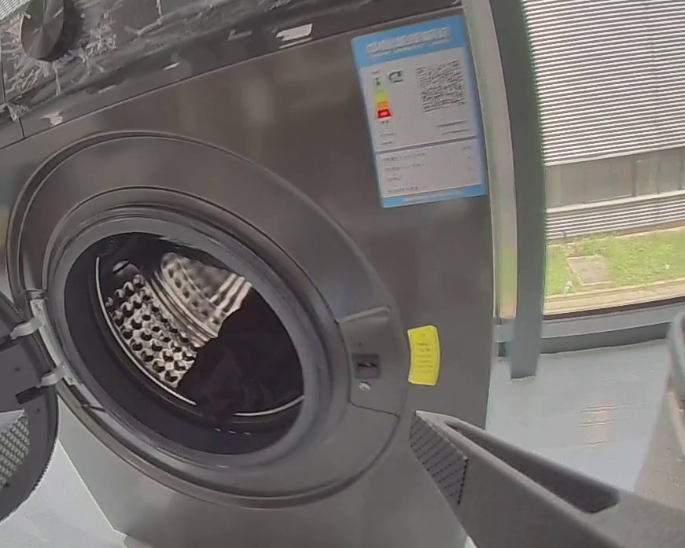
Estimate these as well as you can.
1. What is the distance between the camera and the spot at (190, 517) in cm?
It's roughly 53.2 centimetres from the lens.
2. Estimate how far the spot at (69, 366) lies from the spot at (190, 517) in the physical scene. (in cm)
About 28.6 centimetres, straight-line.
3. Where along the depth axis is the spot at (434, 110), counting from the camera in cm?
Depth: 24.2 centimetres.
